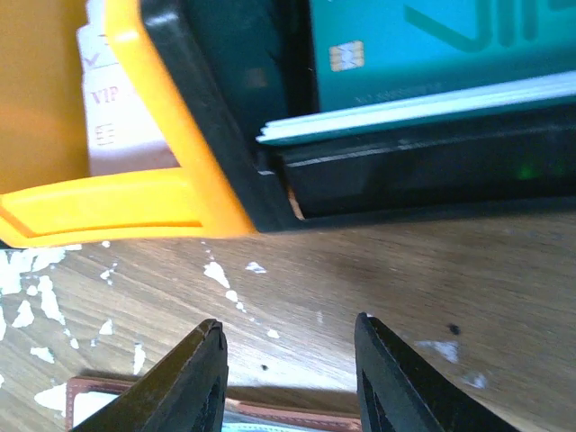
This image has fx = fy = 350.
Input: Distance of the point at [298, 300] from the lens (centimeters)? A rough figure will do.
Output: ~14cm
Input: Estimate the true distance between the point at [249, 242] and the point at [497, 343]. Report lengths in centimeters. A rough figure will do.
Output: ~9cm
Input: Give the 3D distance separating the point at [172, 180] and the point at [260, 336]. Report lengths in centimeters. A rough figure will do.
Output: ~7cm
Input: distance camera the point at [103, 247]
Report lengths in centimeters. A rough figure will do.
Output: ~18cm
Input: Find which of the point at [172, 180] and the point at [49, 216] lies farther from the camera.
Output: the point at [49, 216]
